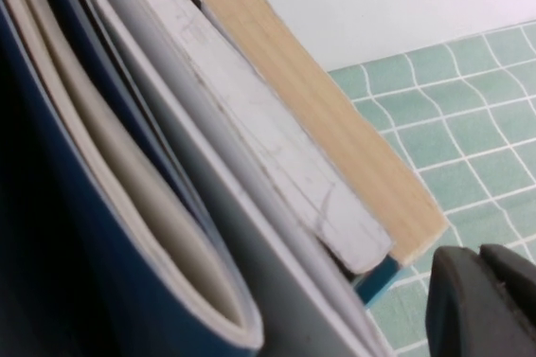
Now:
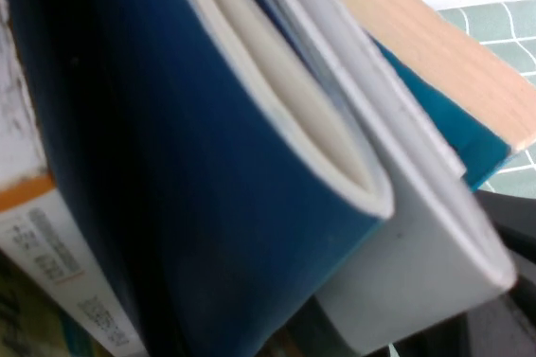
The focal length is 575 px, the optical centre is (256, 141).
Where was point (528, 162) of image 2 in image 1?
[486, 196]
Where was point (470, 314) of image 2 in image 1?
on the gripper
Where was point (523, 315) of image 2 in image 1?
on the gripper
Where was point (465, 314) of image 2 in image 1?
on the gripper
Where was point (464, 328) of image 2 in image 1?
on the gripper
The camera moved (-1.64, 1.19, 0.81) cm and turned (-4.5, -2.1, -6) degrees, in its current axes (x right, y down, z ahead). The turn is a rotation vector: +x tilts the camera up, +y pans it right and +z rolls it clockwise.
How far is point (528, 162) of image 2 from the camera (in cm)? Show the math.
Match in image 1: (486, 196)
Lens distortion: small
With the camera's turn undone = (486, 196) rotated by (4.5, 2.1, 6) degrees = (505, 176)
Shift in x = 505 - 528 = -23 px
Pixels from centre = 505 - 256 = 249 px
Depth = (focal length * move right - pixels from centre * move ahead) / shift = (575 * (-1.64) - 249 * 0.81) / (-23) = (-943 - 201.69) / (-23) = -1144.69 / (-23) = 49.8 cm
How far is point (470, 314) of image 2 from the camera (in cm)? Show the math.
Match in image 1: it moves with the camera, so can't triangulate
Depth by eye: about 8.7 cm
